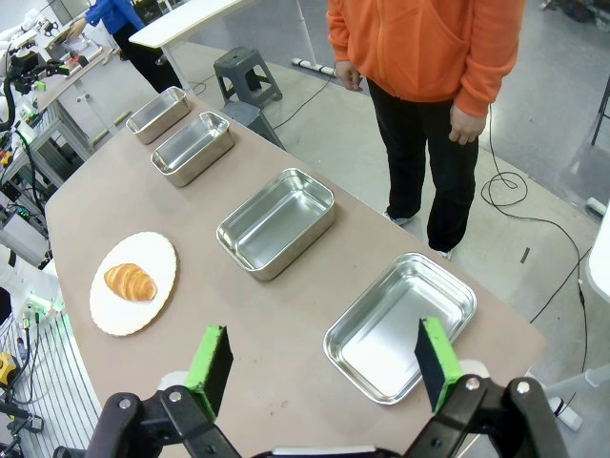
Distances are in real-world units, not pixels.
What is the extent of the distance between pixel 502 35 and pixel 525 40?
2441 mm

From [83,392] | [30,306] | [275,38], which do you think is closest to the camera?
[83,392]

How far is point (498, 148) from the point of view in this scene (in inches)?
62.81

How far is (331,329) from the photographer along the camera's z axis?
421 mm

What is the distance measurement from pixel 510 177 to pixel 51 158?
322.5 centimetres

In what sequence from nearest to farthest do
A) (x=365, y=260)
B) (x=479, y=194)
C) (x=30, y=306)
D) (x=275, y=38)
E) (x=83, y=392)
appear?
(x=365, y=260), (x=83, y=392), (x=30, y=306), (x=479, y=194), (x=275, y=38)

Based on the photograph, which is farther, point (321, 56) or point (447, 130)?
point (321, 56)

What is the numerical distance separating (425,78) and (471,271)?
36.59 inches

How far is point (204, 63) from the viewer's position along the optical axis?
9.898 feet

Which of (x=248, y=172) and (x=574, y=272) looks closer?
(x=248, y=172)

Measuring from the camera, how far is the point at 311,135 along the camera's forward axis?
80.95 inches

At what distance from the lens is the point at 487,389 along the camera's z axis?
0.289ft

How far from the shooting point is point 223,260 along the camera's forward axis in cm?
59.2

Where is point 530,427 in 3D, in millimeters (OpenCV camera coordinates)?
(60, 51, 68)

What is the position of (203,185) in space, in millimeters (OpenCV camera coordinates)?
(-219, -109, 711)

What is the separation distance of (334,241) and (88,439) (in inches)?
29.33

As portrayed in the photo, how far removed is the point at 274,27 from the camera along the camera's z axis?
10.170ft

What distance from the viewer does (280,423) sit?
422 millimetres

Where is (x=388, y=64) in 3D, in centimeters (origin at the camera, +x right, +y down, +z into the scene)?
(18.0, -37.2, 66.6)

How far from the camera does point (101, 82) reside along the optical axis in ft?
10.249

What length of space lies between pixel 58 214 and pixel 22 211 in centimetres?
192.6

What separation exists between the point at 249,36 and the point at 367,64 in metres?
2.970

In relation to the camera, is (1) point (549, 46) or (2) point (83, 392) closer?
(2) point (83, 392)
